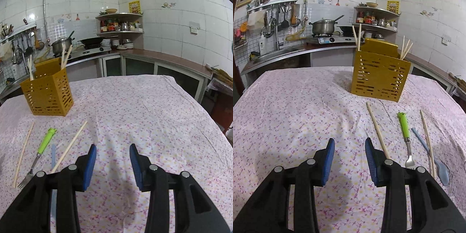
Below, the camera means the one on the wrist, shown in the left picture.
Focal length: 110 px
Prompt: Is the spot at pixel [180, 139] located more distant from the camera compared to the pale cloth @ [147, 111]? Reply YES or NO.
Response: NO.

Prompt: Give the depth of the spot at pixel [163, 76] relative to the camera. [mm]
Response: 519mm.

Prompt: I'd like to know the distance between the spot at pixel [170, 96] and the pale cloth @ [147, 111]. [mm]
Response: 132mm.

Prompt: Looking at this photo, is the spot at pixel [170, 96] farther from the camera than the spot at pixel [121, 121]? Reply YES or NO.
Response: YES.

